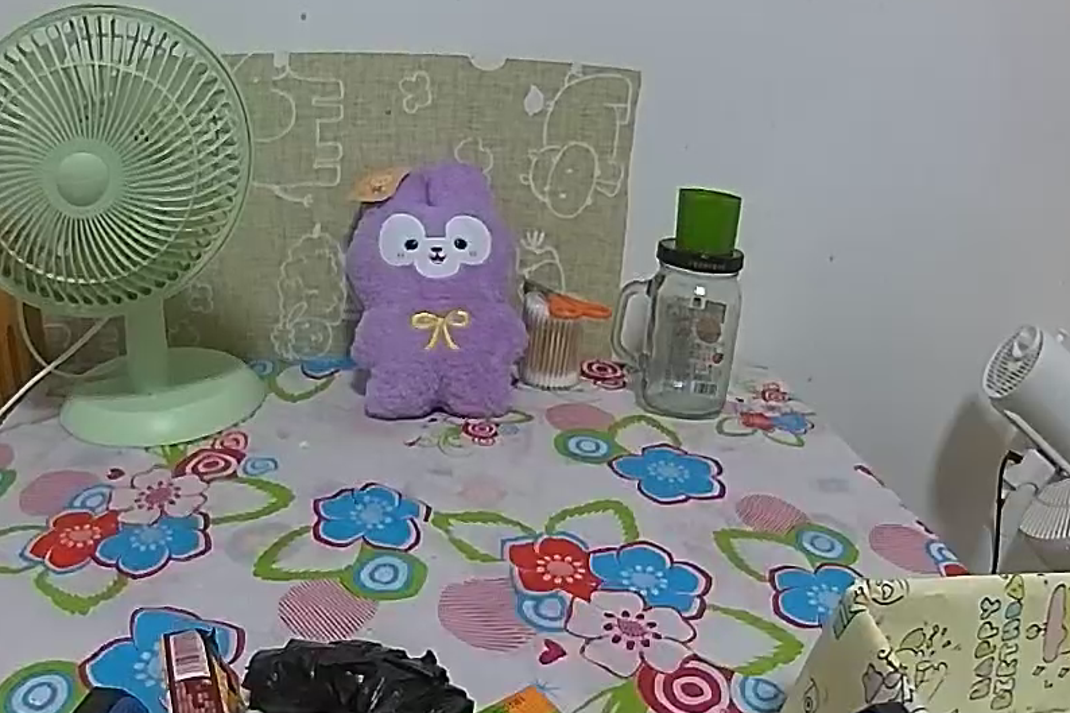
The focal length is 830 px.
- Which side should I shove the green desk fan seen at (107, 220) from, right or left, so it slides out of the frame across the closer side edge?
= right
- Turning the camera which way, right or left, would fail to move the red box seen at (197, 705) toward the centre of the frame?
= right
